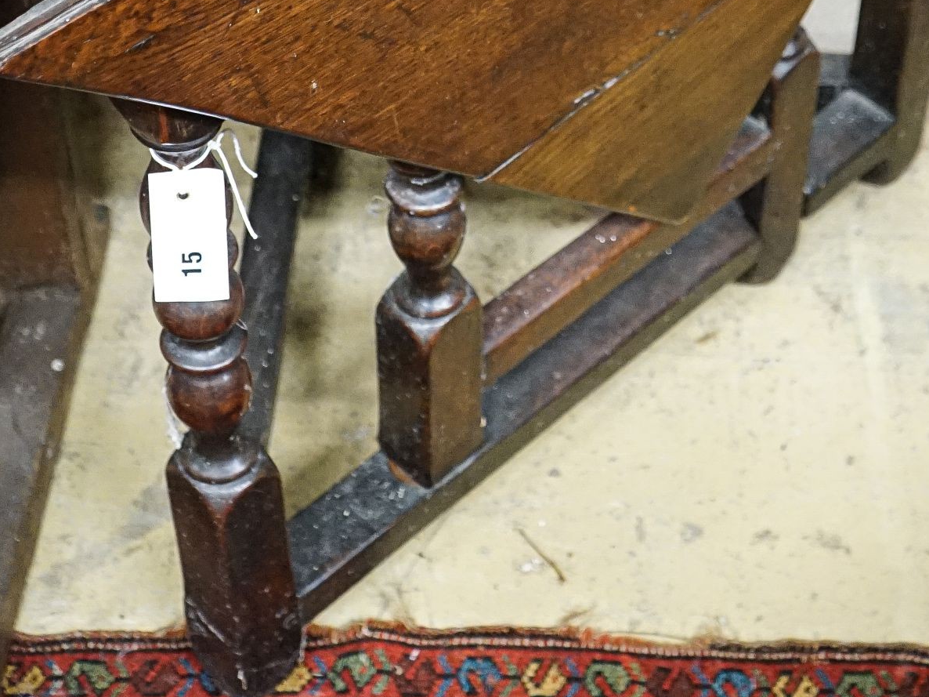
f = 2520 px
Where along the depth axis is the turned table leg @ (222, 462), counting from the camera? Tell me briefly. Approximately 167 cm.
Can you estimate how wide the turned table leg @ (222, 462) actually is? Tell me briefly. 7 cm or so.
